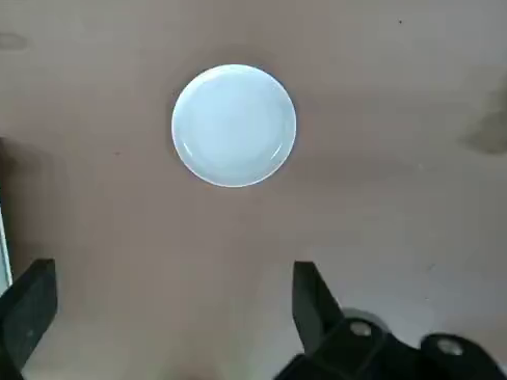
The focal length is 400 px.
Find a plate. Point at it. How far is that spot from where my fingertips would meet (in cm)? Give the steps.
Where the fingertips would meet: pixel (176, 267), depth ≈ 15.6 cm
Plate: pixel (234, 114), depth ≈ 60.4 cm
Ahead = object depth - fingertip depth = 60.4 - 15.6 = 44.8 cm
Right of the fingertips ≈ 6.2 cm
Down from the fingertips ≈ -8.3 cm
Distance = sqrt(ahead^2 + right^2 + down^2) = sqrt(44.8^2 + 6.2^2 + (-8.3)^2) = 46.0 cm
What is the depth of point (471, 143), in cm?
61.3
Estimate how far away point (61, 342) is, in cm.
70.1
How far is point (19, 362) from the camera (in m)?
0.11
